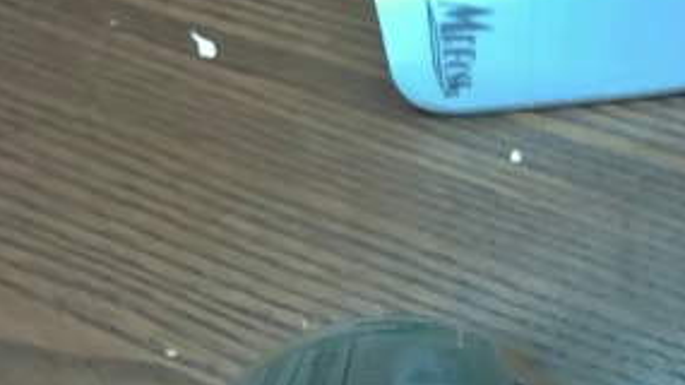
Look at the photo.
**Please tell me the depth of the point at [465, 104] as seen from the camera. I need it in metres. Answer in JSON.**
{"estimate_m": 0.198}

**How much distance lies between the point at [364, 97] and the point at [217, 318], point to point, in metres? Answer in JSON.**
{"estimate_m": 0.070}

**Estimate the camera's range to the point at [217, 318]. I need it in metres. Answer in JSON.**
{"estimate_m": 0.199}

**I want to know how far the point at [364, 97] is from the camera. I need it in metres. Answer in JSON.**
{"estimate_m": 0.213}

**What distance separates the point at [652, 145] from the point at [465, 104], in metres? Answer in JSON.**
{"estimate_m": 0.048}

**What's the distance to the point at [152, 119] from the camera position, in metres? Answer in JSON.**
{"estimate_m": 0.224}

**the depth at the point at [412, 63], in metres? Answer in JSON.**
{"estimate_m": 0.185}

